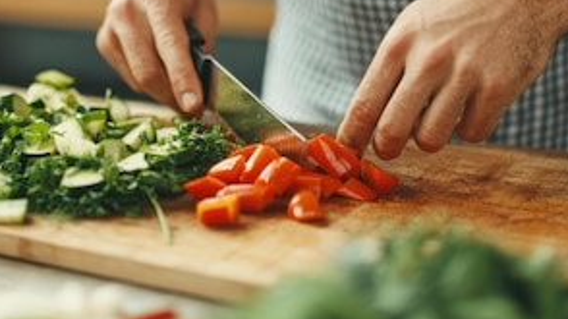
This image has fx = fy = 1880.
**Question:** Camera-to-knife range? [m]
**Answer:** 1.38 meters

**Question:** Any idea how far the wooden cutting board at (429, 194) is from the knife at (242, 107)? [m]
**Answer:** 0.16 meters

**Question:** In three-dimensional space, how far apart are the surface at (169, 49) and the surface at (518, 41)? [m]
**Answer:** 0.29 meters

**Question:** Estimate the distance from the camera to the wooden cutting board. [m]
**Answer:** 1.31 meters

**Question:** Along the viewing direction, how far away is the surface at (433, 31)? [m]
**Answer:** 1.26 meters

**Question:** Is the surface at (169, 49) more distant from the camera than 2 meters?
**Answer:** No

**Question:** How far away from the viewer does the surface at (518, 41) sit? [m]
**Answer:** 1.27 meters

